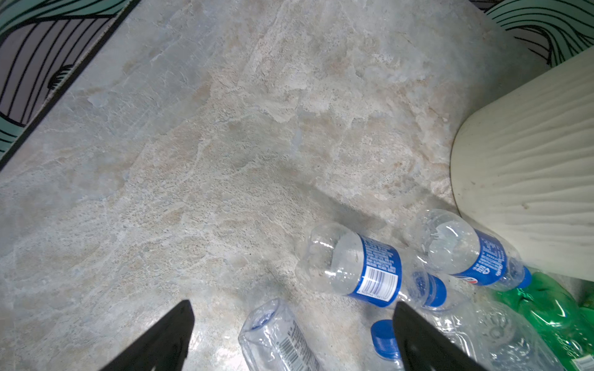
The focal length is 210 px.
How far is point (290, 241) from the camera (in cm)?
22.7
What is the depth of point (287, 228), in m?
0.227
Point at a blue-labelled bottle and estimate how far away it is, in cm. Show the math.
Pixel: (347, 264)
Edge pixels: (366, 301), (387, 245)
Span in pixels = sqrt((387 - 366)^2 + (301 - 245)^2) = 60 px
Physical span ≈ 5.2 cm
Depth = focal length * physical span / span in pixels = 210 * 5.2 / 60 = 18.2 cm
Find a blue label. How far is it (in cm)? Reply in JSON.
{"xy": [378, 287], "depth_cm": 18.3}
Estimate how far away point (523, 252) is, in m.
0.236
